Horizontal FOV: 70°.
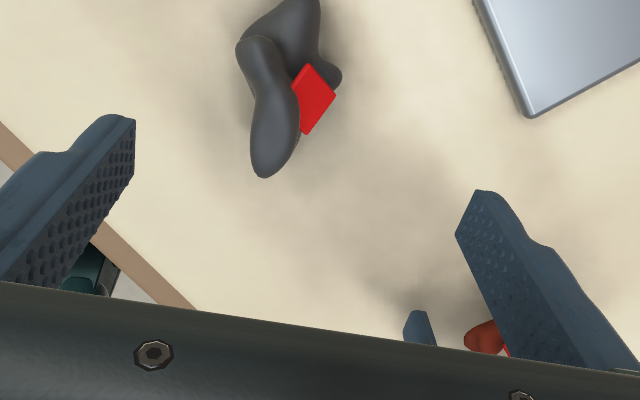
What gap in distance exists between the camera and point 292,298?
30.5 centimetres

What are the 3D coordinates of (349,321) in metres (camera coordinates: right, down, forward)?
(0.020, 0.084, 0.317)

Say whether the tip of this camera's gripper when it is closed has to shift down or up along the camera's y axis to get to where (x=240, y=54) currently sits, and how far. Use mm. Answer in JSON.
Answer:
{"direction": "up", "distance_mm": 55}

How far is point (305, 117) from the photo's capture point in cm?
20.7

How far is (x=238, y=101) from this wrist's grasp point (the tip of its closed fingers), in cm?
10.3

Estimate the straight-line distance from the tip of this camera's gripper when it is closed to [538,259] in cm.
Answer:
7.2

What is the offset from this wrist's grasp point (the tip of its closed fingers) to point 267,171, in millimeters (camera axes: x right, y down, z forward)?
(-20, -7, 59)

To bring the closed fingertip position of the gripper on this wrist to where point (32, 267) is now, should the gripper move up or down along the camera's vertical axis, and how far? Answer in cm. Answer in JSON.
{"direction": "down", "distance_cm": 1.9}

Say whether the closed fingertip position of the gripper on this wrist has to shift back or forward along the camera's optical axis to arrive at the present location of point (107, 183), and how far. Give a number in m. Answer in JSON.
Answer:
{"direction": "back", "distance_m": 0.031}

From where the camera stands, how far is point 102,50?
0.729ft

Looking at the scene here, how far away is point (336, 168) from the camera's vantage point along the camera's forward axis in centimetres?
25.8

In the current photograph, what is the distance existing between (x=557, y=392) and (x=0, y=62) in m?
0.264

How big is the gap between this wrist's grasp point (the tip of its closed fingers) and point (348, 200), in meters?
0.118

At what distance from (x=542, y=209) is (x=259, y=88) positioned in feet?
0.612

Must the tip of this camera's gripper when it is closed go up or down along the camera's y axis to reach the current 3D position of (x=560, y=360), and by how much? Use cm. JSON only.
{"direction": "down", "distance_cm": 4.2}

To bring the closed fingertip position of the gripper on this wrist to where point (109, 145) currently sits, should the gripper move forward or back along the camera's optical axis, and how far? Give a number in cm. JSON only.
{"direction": "back", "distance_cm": 3.0}

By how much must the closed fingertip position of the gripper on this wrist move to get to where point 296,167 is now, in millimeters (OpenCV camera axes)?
(-9, -12, 104)

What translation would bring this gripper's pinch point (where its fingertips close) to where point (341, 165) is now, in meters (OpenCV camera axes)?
(0.016, -0.013, 0.105)

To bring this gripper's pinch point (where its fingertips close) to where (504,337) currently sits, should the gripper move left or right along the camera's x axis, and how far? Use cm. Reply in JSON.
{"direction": "right", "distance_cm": 5.3}

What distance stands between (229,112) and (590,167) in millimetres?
205
